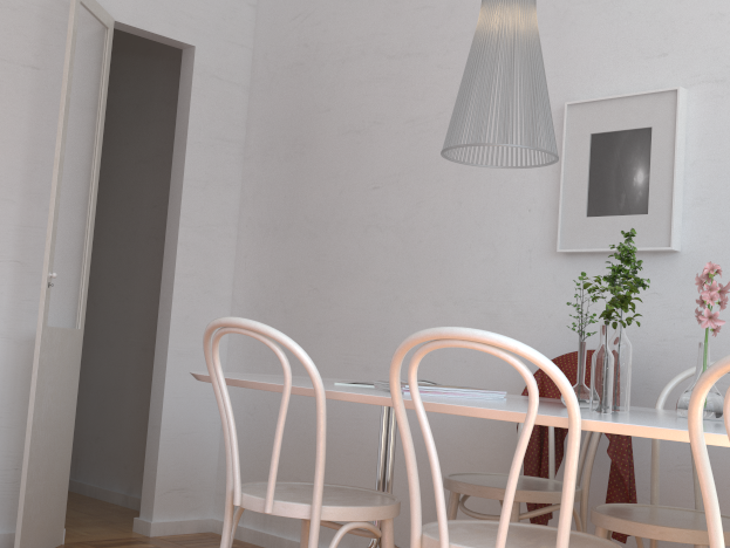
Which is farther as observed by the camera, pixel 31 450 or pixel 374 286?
pixel 374 286

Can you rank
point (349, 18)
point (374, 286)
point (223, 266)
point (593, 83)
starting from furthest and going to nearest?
point (223, 266) → point (349, 18) → point (374, 286) → point (593, 83)

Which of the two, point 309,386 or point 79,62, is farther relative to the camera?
point 79,62

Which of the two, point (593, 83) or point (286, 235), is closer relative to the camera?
point (593, 83)

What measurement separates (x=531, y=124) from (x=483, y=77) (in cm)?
17

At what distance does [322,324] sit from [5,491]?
143 cm

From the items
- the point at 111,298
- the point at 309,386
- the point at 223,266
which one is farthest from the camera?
the point at 111,298

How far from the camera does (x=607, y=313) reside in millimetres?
2210

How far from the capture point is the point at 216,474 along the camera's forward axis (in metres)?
4.80

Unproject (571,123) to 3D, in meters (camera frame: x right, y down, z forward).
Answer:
(0.71, -0.52, 3.58)

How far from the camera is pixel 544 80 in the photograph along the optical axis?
256 cm

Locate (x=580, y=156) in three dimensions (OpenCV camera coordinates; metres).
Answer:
(0.73, -0.40, 3.54)

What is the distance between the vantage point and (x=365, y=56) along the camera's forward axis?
4.41 m

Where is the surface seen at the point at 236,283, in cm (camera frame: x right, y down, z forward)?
(-60, 5, 485)

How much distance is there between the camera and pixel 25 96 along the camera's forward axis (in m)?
4.12

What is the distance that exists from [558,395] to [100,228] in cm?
328

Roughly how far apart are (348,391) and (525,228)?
5.20ft

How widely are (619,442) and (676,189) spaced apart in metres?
0.83

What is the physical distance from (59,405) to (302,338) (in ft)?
3.44

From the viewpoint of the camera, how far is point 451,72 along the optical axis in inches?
160

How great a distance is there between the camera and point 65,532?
4.23 metres

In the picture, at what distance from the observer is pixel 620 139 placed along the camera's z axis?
3.44 meters

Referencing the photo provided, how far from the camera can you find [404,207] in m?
4.15
